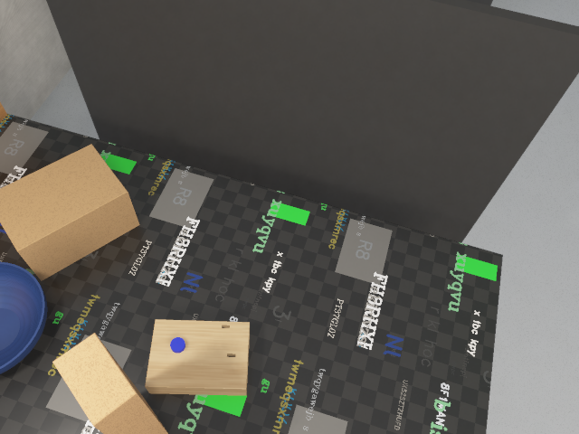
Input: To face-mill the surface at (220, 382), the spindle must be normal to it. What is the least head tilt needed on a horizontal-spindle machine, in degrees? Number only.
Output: 90
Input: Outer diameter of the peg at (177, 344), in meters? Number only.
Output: 0.019
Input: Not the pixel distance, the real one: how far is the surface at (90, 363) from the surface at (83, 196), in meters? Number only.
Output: 0.326
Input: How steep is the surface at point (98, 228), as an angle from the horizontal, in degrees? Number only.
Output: 90
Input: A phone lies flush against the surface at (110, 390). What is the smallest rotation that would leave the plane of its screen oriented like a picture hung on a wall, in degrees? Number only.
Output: 90
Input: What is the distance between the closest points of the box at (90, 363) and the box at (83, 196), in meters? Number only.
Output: 0.226
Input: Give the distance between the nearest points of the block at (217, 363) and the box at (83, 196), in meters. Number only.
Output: 0.165
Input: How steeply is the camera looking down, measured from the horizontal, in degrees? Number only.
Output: 58
